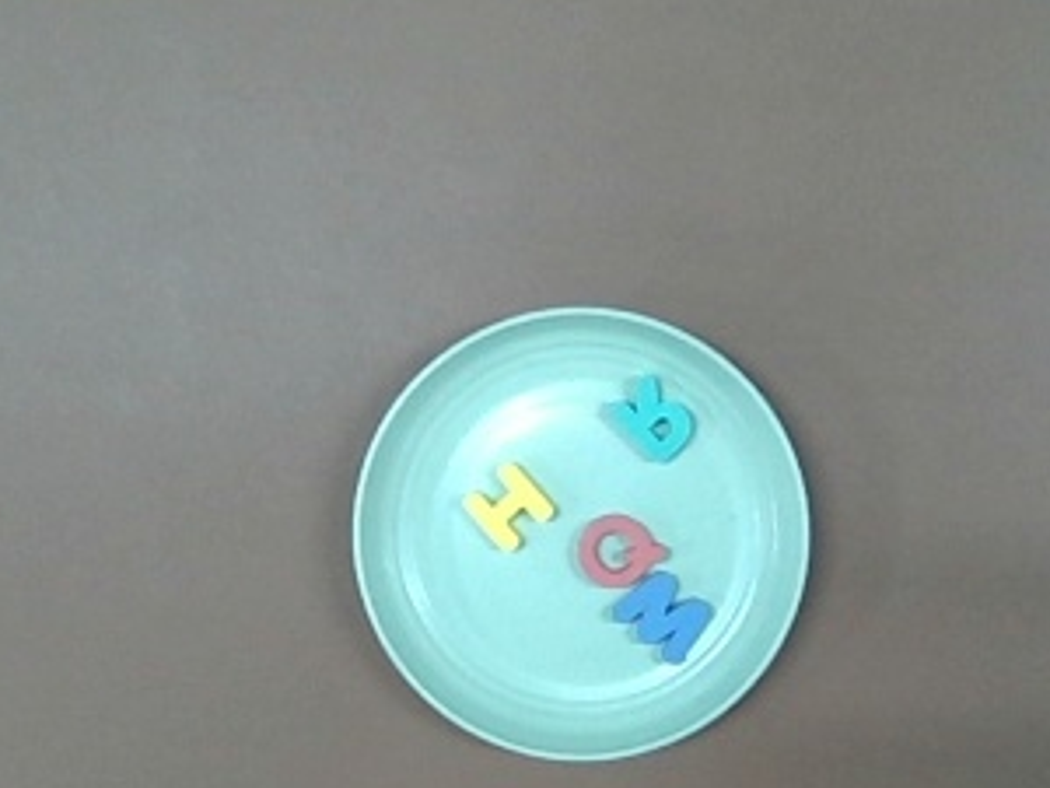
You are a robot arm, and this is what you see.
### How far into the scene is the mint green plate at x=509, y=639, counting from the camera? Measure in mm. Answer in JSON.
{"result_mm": 622}

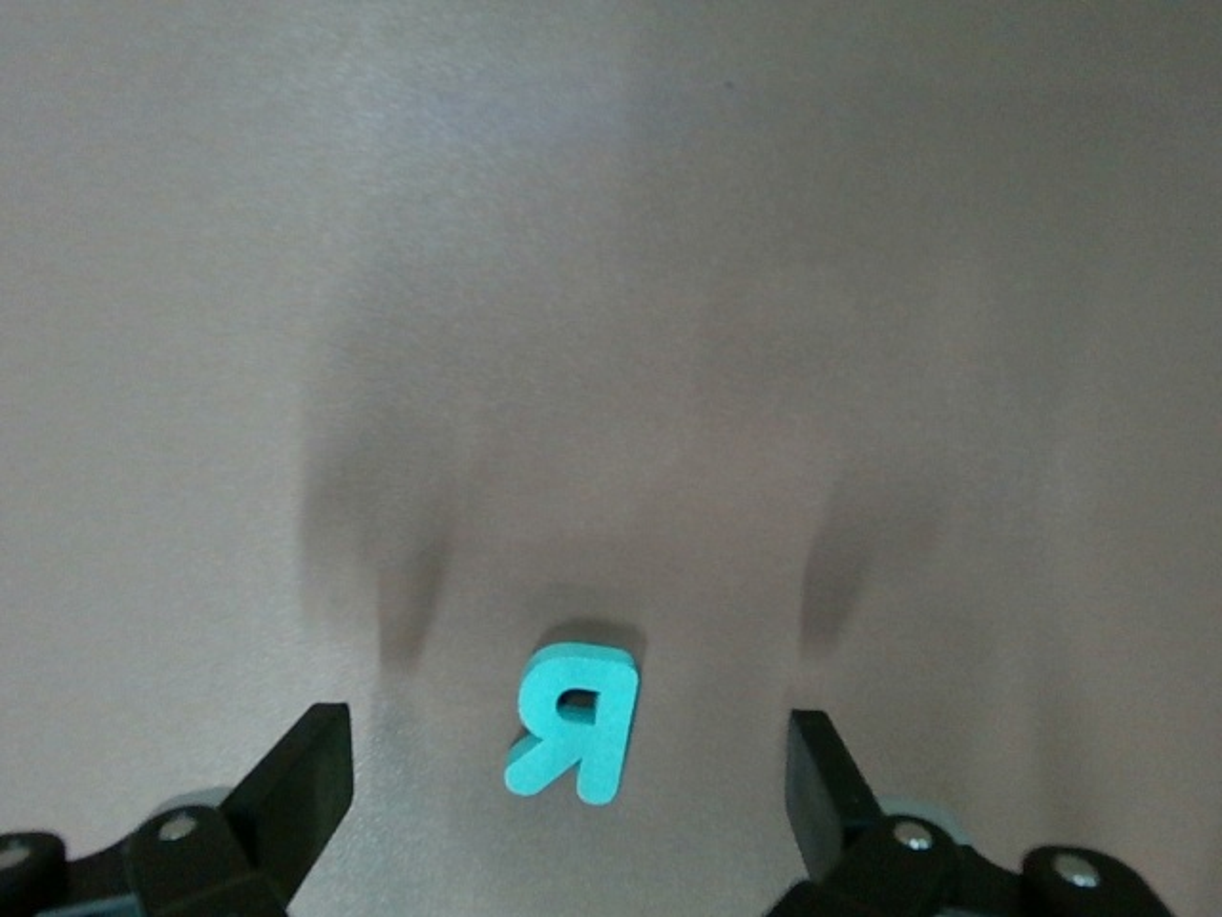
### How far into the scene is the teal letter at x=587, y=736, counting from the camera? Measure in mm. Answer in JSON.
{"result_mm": 160}

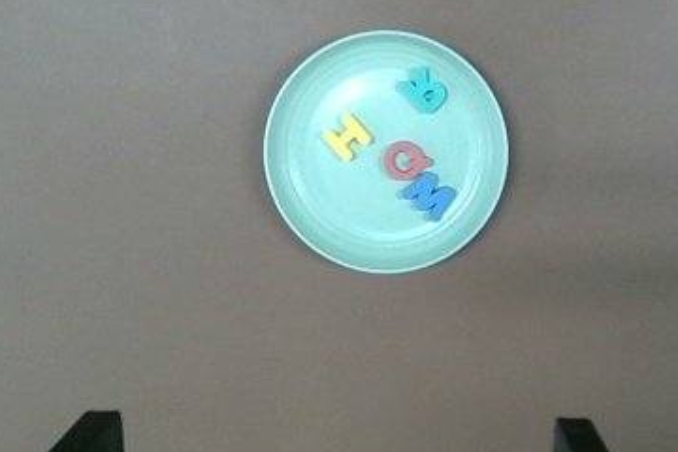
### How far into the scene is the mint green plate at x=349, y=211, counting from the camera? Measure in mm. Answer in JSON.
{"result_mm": 625}

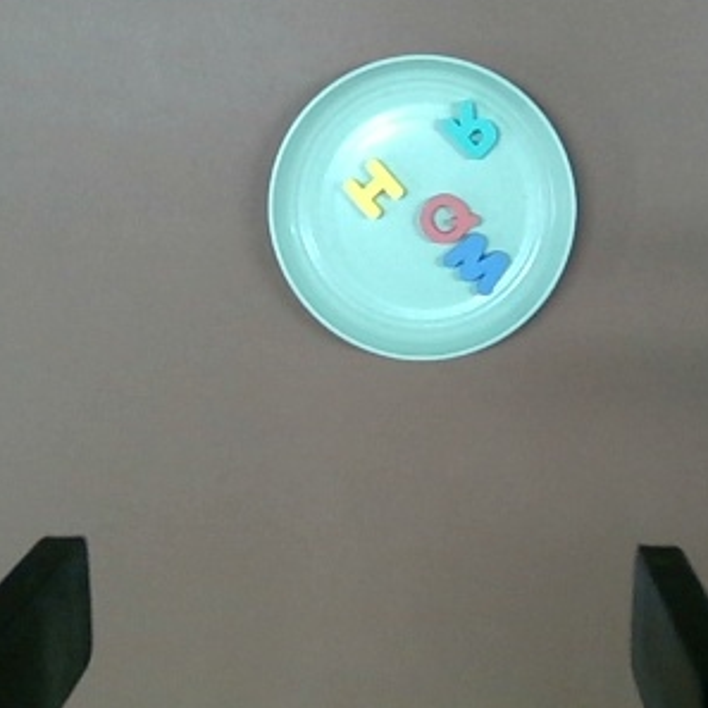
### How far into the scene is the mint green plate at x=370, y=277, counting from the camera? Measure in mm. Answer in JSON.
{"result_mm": 628}

